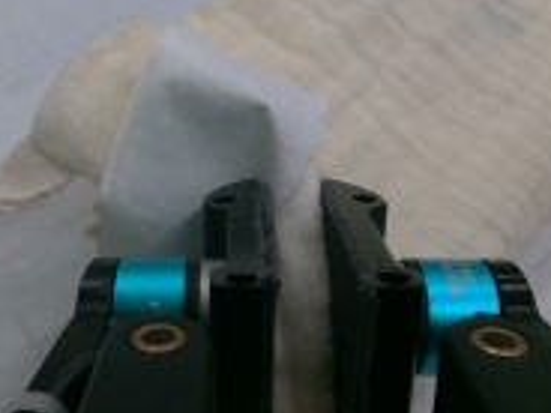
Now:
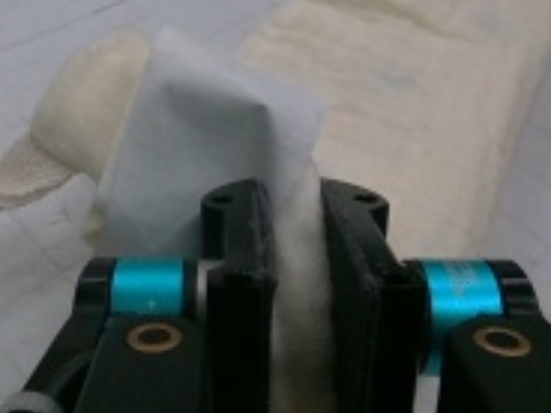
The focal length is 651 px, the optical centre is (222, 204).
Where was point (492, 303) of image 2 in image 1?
on the gripper
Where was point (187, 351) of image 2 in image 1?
on the gripper
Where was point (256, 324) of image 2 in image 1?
on the gripper
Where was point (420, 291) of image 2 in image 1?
on the gripper
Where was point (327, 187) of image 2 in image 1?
on the gripper
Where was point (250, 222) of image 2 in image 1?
on the gripper
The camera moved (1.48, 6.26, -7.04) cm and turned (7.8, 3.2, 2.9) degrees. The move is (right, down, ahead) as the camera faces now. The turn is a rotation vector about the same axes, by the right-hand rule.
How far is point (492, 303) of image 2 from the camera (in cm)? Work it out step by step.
Same point in image 1: it moves with the camera, so can't triangulate
Depth ≈ 7.9 cm
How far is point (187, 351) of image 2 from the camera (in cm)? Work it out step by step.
Same point in image 1: it moves with the camera, so can't triangulate
Depth ≈ 6.8 cm
